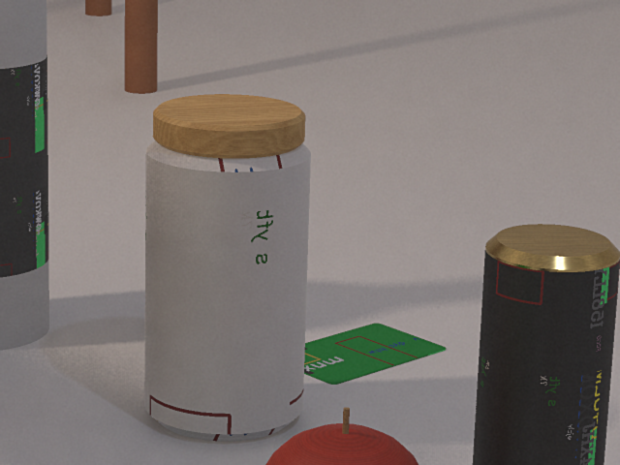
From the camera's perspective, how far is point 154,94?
5.279 ft

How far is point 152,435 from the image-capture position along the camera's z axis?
0.89 m

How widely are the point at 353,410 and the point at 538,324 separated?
0.709 feet

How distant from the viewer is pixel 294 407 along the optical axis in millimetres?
895

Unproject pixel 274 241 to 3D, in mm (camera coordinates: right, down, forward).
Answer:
(-16, 4, 858)

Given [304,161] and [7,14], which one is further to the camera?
[7,14]

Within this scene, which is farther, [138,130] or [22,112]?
[138,130]

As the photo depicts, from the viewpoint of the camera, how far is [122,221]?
123.4 cm

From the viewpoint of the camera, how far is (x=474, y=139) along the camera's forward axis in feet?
4.88

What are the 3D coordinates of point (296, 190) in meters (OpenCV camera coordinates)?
(-0.006, -0.019, 0.862)

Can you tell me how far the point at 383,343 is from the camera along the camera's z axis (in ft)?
3.34

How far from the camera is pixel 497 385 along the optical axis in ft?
2.44

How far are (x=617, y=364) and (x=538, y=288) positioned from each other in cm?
29.1

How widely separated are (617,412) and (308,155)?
8.13 inches

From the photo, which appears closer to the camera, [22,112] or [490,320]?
[490,320]

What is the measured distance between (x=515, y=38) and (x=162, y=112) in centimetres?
110.2

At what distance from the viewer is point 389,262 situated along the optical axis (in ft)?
3.82
